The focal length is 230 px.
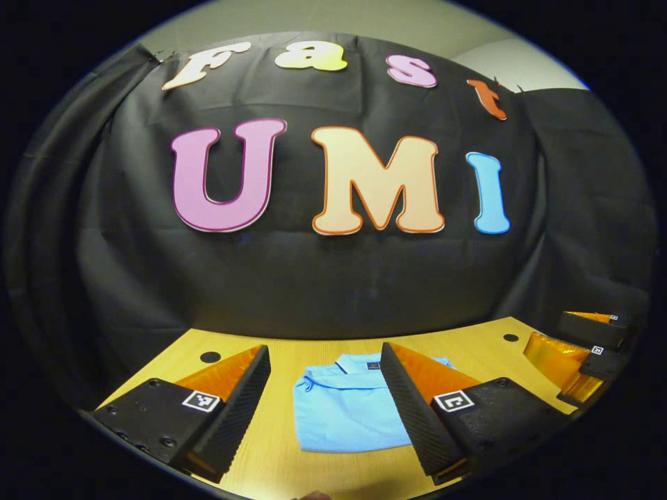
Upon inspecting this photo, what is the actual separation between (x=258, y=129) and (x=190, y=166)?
194 millimetres

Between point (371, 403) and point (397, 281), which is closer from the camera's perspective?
point (371, 403)

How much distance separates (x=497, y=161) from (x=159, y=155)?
1.009m

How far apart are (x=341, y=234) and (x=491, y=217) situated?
17.57 inches

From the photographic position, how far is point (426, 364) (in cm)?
10.2

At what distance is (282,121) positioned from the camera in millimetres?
432

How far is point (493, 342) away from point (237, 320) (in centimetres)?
68.7

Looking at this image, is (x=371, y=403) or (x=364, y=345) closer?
(x=371, y=403)

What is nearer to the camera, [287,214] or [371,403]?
[371,403]

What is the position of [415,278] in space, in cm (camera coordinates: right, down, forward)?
(20.6, 8.0, 52.9)

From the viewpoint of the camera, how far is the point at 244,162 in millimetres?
437

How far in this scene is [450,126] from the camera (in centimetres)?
50.7

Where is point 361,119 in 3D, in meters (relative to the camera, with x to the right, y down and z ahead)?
(0.075, -0.387, 0.486)

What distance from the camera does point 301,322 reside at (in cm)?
51.5

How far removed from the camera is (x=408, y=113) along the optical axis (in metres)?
0.498

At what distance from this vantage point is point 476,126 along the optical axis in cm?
51.4

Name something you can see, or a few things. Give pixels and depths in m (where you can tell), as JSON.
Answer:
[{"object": "light blue polo shirt", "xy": [346, 413], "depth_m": 0.262}, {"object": "wooden table", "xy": [280, 458]}]

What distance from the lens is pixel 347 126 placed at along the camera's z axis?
480mm
